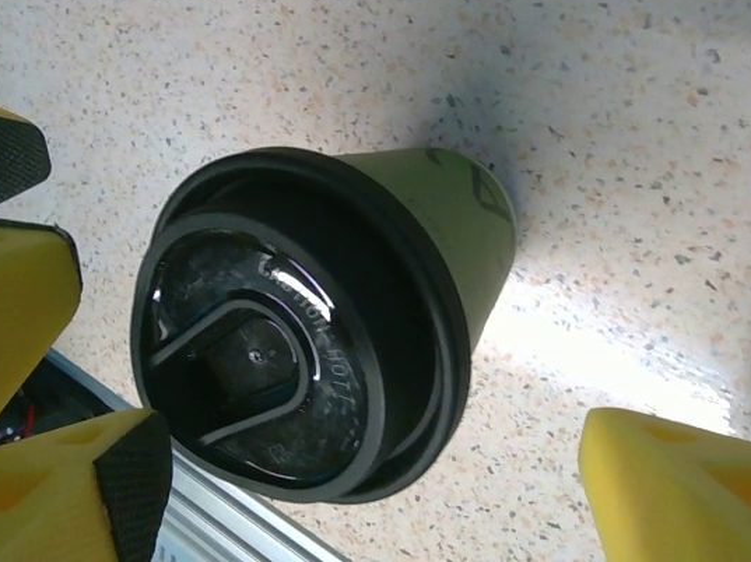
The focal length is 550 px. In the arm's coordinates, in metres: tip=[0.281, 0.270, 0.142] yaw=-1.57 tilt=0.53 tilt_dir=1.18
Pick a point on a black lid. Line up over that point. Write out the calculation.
Black lid: at (291, 341)
Spot straight below the gripper: (413, 385)
Offset right in the image ≈ -0.022 m
Offset up in the image ≈ 0.008 m
Image right, in the arm's axes = (cos(yaw), sin(yaw)) = (cos(-1.57), sin(-1.57)) = (0.001, -1.000)
Image up, in the arm's axes = (-sin(yaw), cos(yaw)) = (1.000, 0.001)
Move = offset right × image right + offset up × image up = -0.022 × (0.001, -1.000) + 0.008 × (1.000, 0.001) = (0.008, 0.022) m
Goal = tip + move = (0.281, 0.270) + (0.008, 0.022) = (0.289, 0.292) m
Distance to move = √(0.008² + 0.022²) = 0.023 m
Lined up to begin with (within 0.02 m)? 0.023 ≥ 0.02, so no
